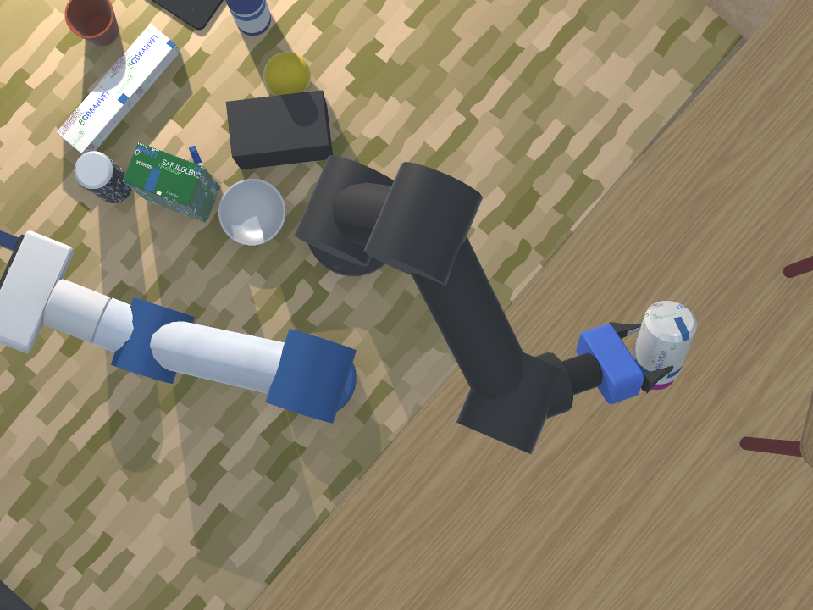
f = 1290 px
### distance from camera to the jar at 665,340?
about 1.7 m

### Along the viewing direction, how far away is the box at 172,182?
about 1.7 m

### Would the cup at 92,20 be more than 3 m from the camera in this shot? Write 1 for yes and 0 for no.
0

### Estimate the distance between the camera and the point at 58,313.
about 1.7 m

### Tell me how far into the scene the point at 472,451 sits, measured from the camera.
about 2.7 m

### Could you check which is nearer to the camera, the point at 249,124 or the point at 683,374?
the point at 249,124

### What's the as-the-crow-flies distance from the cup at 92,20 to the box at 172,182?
about 0.3 m

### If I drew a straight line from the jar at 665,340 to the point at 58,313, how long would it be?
about 0.8 m

